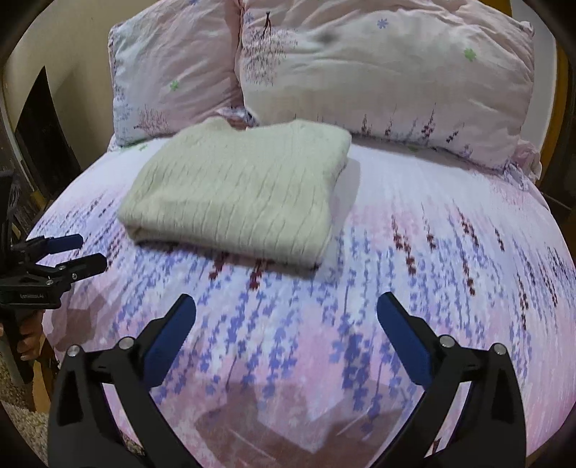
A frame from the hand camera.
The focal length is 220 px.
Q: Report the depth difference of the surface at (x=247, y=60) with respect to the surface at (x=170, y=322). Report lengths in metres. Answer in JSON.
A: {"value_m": 0.216}
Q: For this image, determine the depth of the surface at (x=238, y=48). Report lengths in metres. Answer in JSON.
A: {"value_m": 0.307}
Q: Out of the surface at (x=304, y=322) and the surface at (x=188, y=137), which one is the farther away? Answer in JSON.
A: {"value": "surface at (x=188, y=137)"}
